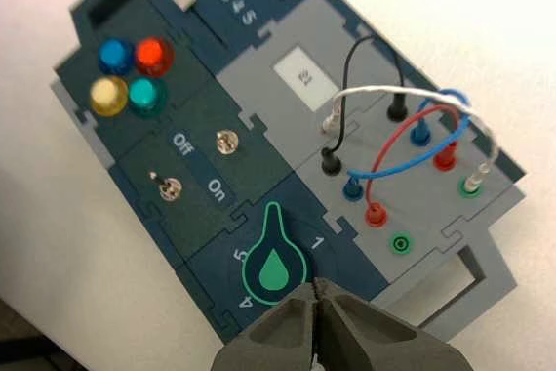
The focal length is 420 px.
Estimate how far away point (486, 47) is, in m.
0.33
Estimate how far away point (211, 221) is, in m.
0.29
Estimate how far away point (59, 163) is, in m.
0.43
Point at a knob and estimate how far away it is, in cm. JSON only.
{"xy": [274, 267], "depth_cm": 26.3}
